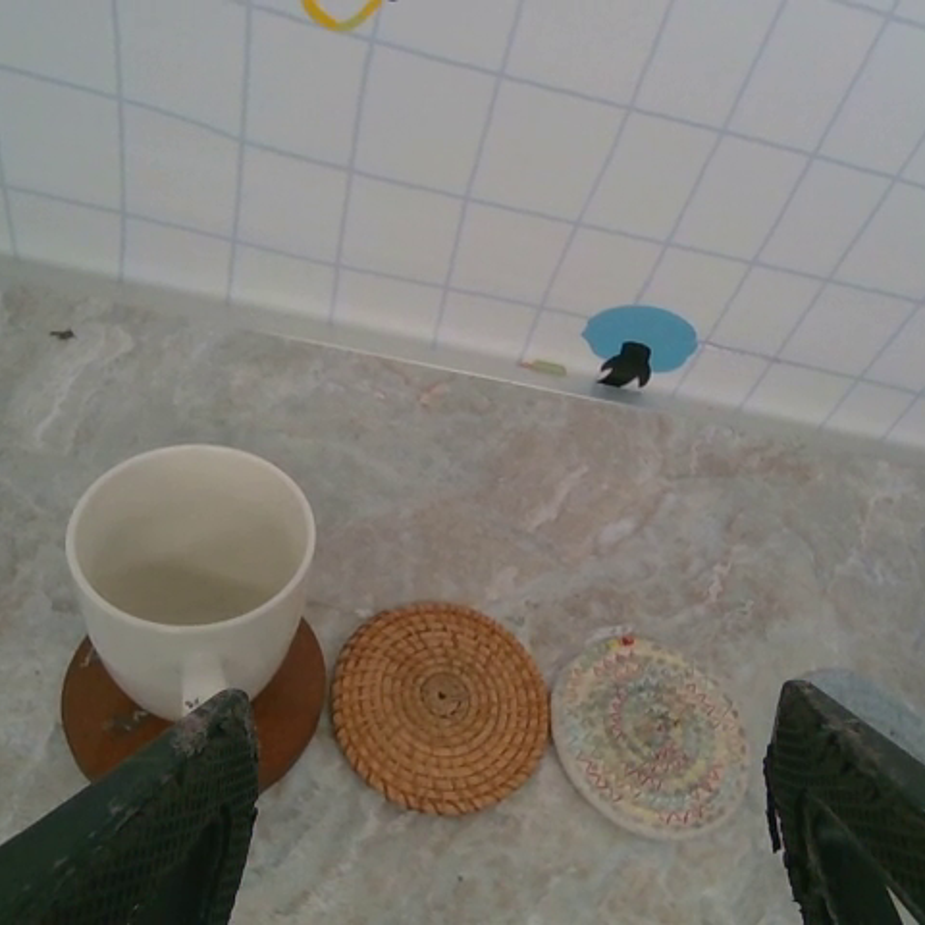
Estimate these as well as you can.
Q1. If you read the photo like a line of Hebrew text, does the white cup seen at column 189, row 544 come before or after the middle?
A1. after

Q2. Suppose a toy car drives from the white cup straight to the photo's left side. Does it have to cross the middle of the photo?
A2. no

